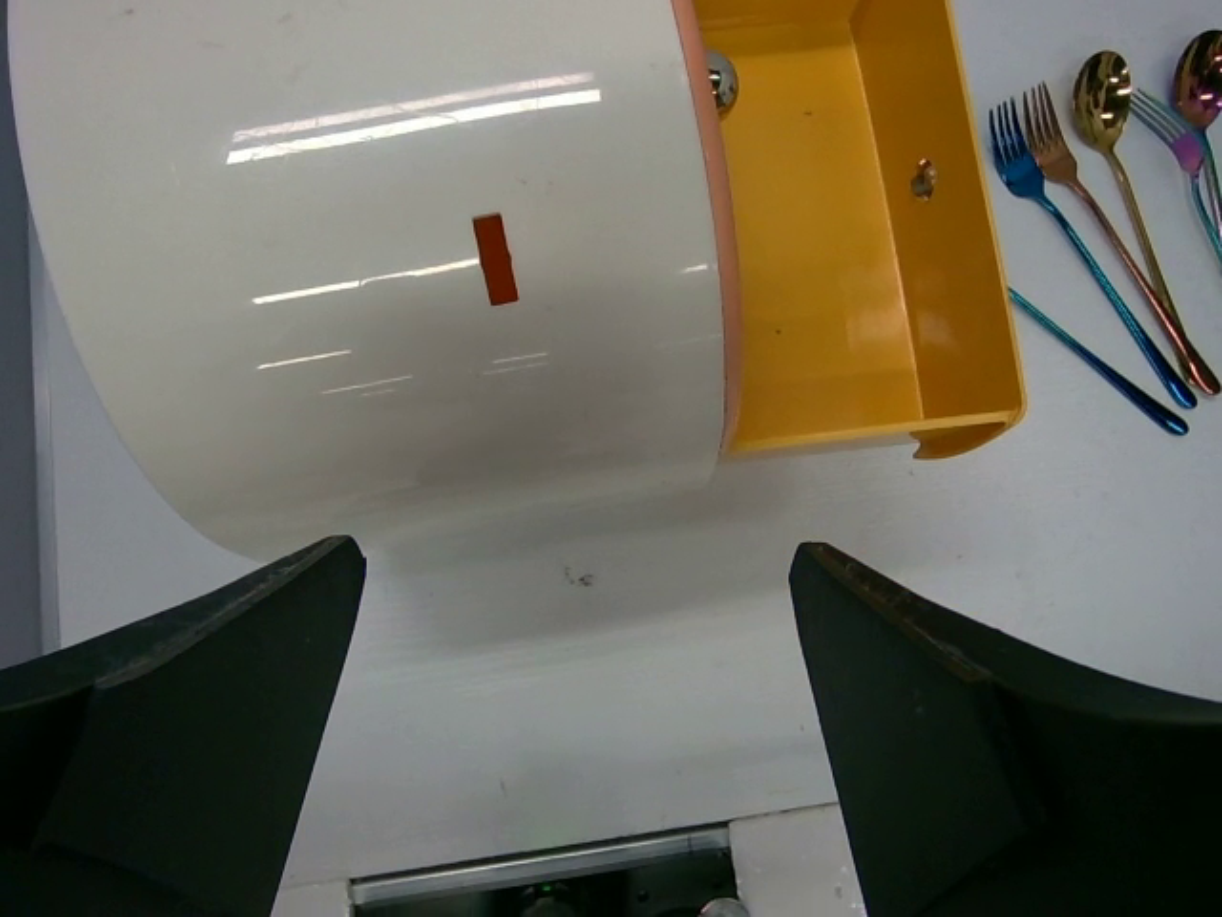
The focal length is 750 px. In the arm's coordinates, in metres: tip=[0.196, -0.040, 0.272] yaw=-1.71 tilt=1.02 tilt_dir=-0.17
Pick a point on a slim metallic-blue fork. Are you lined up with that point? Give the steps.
Slim metallic-blue fork: pixel (1020, 172)
Where the gripper would land if lowered vertically: (567, 568)
Offset right in the picture ~ 0.270 m
Offset up in the picture ~ 0.239 m
Picture right, in the arm's axes = (cos(yaw), sin(yaw)) = (cos(-1.71), sin(-1.71)) = (-0.139, -0.990)
Picture up, in the arm's axes = (-sin(yaw), cos(yaw)) = (0.990, -0.139)
Move = offset right * picture right + offset up * picture up = 0.270 * (-0.139, -0.990) + 0.239 * (0.990, -0.139) = (0.199, -0.301) m
New position = tip + move = (0.196, -0.040) + (0.199, -0.301) = (0.395, -0.341) m
Length of the move = sqrt(0.199**2 + (-0.301)**2) = 0.361 m
Lined up (within 0.02 m)? 0.361 >= 0.02, so no
